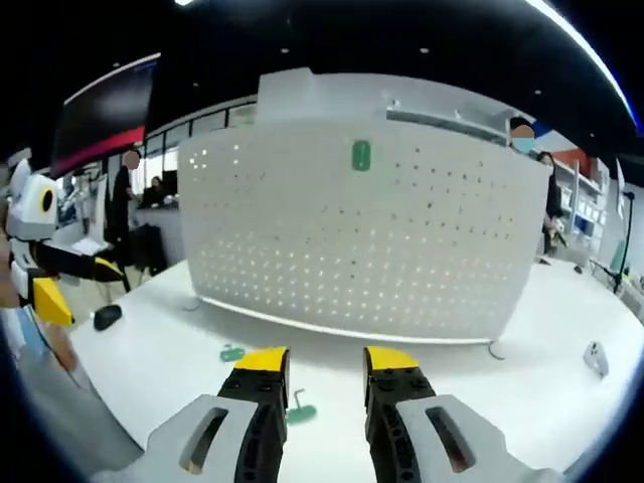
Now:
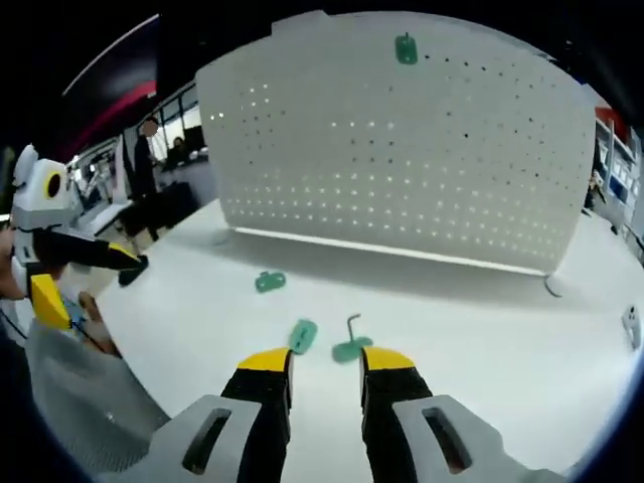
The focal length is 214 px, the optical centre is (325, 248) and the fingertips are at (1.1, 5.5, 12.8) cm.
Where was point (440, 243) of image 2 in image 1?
[390, 319]
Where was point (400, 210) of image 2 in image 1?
[353, 293]
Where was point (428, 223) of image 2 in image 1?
[378, 303]
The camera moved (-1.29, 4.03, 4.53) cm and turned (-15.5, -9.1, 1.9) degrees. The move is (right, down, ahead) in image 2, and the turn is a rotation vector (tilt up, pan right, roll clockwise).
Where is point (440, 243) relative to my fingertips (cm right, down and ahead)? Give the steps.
Match in image 1: (390, 319)
Lens distortion: too large to triangulate
Estimated depth ~ 30.4 cm
Right of the camera ~ 18.1 cm
Down from the camera ~ -0.9 cm
Offset = (right, down, depth) - fingertips = (18.1, -0.9, 30.4) - (1.1, 5.5, 12.8) = (17.0, -6.4, 17.6) cm
If I closed now, would that point be between the fingertips? no
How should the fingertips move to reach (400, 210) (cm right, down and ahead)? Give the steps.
Match in image 1: (353, 293)
Lens distortion: too large to triangulate
Estimated depth ~ 29.9 cm
Right of the camera ~ 11.1 cm
Down from the camera ~ -5.6 cm
Offset = (right, down, depth) - fingertips = (11.1, -5.6, 29.9) - (1.1, 5.5, 12.8) = (10.0, -11.1, 17.1) cm
If I closed now, would that point be between the fingertips? no
